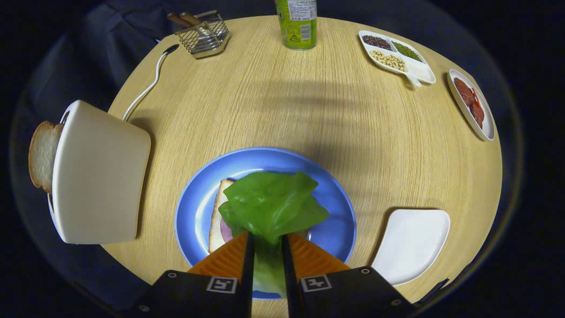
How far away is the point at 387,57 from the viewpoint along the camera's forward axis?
0.236 metres

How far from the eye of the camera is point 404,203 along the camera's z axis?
0.619 ft

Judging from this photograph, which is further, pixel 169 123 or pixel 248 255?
pixel 169 123

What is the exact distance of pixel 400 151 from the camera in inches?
8.06

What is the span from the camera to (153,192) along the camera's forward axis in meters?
0.227

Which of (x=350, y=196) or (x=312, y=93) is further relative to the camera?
(x=312, y=93)

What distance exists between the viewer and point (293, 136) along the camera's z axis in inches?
9.03

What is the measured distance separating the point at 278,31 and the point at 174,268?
1.909 ft

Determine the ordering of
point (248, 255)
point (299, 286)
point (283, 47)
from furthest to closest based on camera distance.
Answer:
point (283, 47) > point (248, 255) > point (299, 286)

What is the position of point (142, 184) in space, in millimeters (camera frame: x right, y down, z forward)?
(-241, 51, 232)

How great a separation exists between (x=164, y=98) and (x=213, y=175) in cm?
23.9

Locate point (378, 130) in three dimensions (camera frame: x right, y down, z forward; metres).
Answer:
(0.134, -0.045, 0.216)

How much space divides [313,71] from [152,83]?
0.369 metres

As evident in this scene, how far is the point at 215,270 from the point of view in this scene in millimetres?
75

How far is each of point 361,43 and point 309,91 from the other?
214mm

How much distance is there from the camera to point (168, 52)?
330mm

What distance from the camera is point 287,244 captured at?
116 mm

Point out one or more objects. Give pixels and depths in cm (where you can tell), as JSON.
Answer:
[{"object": "wire basket", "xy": [204, 35]}, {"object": "leafy greens", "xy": [269, 206]}, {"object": "wooden worktop", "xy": [266, 107], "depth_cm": 24.4}, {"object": "pink filling", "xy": [226, 230]}, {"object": "green bottle", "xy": [295, 13]}, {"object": "empty white tray", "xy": [411, 243]}]
